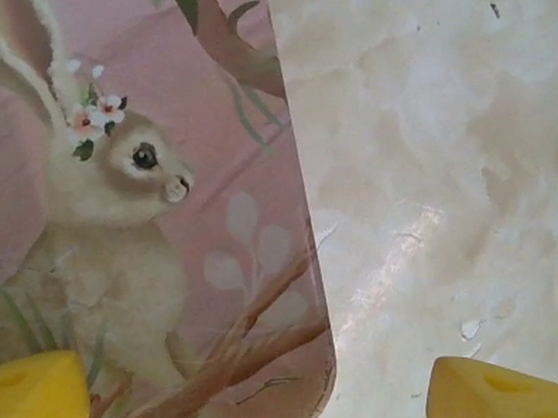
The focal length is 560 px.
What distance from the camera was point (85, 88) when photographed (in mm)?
92

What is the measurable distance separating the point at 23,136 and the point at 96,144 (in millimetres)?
12

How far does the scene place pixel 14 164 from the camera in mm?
89

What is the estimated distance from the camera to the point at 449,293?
8.36 inches

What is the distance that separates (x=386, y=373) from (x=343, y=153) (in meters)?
0.082

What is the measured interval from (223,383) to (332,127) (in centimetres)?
11.5

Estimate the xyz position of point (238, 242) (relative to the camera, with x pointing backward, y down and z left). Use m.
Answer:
(-0.101, 0.006, 0.007)

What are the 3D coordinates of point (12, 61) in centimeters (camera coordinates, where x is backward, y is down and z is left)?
(-8.8, -2.4, 4.4)

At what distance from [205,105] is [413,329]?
0.465ft

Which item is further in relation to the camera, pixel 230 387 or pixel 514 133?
pixel 514 133

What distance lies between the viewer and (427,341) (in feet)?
0.691

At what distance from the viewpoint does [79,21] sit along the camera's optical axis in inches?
3.56

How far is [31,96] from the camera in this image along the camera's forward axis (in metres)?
0.089

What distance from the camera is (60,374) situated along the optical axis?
8.4cm

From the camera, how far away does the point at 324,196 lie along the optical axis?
19.6 centimetres

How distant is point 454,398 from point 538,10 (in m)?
0.183

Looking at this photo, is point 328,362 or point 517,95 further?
point 517,95

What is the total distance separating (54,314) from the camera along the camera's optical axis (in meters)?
0.093

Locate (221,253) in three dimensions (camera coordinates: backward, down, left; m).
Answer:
(-0.100, 0.008, 0.010)

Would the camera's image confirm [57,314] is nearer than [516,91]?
Yes

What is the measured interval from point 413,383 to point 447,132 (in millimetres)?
94
